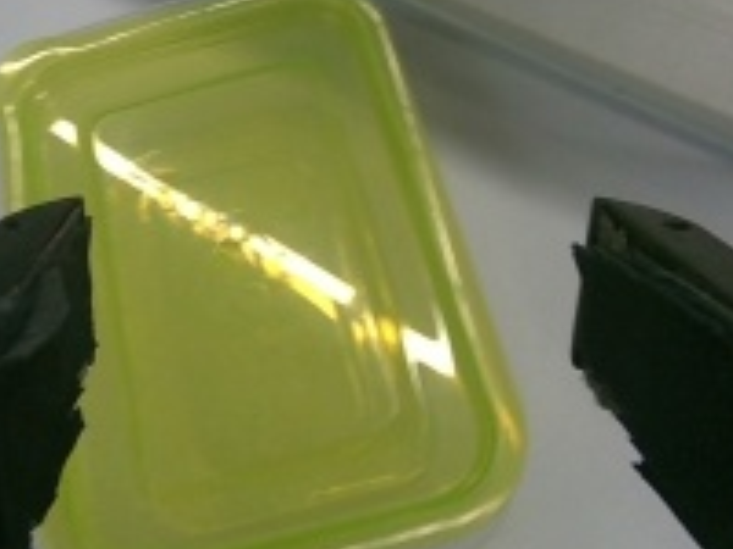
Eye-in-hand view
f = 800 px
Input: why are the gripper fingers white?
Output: They aren't white, the gripper fingers are black.
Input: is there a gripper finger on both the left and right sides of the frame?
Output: Yes, there's one at each side edge.
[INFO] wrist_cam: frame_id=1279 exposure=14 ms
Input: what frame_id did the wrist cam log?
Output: The logged frame_id is 1279.
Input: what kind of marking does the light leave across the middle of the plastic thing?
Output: A bright diagonal streak of glare, broken up and yellowish in places.
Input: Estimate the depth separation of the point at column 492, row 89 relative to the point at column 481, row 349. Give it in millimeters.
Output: By about 67 mm.
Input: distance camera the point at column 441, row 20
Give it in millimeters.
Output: About 273 mm.
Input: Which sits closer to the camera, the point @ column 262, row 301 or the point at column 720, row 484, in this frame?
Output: Looks like the point at column 720, row 484.
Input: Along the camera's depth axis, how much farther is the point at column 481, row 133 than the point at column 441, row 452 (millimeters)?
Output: Estimated 66 mm.
